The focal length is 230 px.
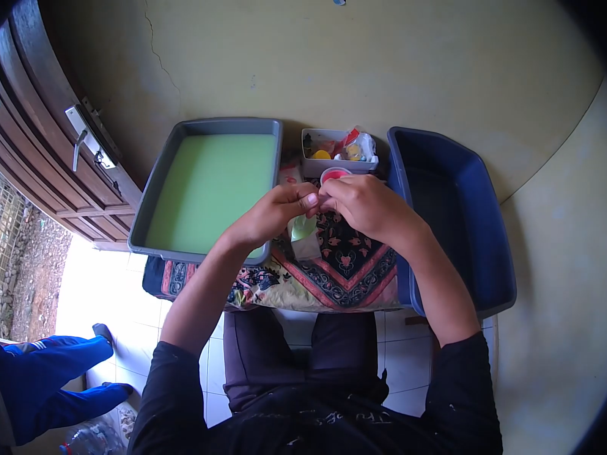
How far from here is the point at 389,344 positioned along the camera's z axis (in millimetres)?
1086

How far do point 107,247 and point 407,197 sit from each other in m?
1.540

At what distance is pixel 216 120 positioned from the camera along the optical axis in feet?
1.792

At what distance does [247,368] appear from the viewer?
0.498 metres

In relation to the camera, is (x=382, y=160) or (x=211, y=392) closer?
(x=382, y=160)

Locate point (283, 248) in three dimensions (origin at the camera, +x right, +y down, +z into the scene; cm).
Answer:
(-4.6, 4.9, 53.1)

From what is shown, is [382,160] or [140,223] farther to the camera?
[382,160]

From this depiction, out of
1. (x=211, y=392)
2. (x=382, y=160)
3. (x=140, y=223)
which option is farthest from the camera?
(x=211, y=392)

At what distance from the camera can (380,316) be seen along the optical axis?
1142 mm

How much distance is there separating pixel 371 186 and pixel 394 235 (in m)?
0.064

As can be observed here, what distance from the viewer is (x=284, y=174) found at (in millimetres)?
610

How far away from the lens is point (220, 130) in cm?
55.6

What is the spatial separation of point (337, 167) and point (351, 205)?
31.3 centimetres

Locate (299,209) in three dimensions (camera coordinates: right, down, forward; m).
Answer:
(-0.006, -0.023, 0.296)

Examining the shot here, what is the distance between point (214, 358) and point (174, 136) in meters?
0.986

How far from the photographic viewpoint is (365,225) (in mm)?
262

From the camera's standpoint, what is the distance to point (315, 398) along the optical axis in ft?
1.131

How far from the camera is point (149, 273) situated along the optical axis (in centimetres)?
47.2

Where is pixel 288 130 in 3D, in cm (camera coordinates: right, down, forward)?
(-4.0, -27.3, 61.6)

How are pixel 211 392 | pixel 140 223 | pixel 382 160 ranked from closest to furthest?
pixel 140 223
pixel 382 160
pixel 211 392

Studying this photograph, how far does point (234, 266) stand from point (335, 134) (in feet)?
1.587

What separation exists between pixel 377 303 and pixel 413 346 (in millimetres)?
945
